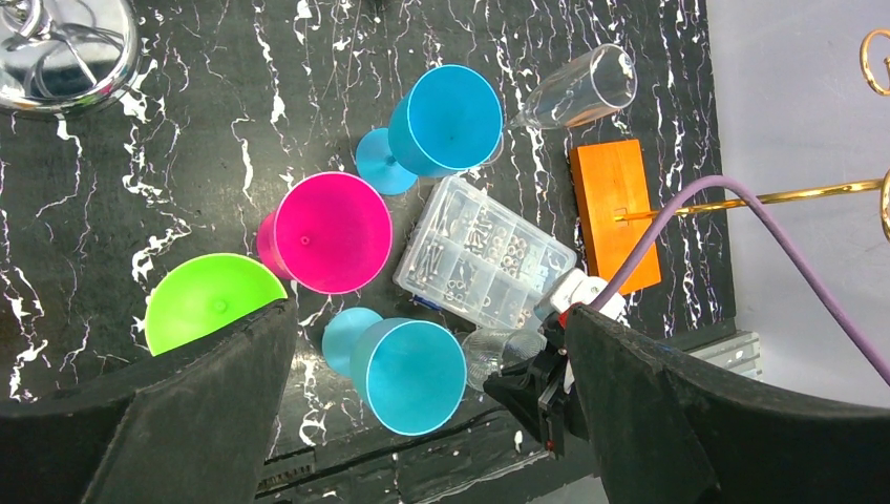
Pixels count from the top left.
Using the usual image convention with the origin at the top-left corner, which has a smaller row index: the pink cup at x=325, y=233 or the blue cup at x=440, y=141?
The blue cup.
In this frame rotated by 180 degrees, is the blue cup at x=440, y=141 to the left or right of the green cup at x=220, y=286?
Left.
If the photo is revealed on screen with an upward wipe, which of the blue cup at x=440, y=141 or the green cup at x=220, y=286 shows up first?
The green cup.
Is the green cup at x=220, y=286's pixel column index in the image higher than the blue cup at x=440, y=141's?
No.
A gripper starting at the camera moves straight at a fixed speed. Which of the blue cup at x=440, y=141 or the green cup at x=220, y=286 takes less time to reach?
The green cup.
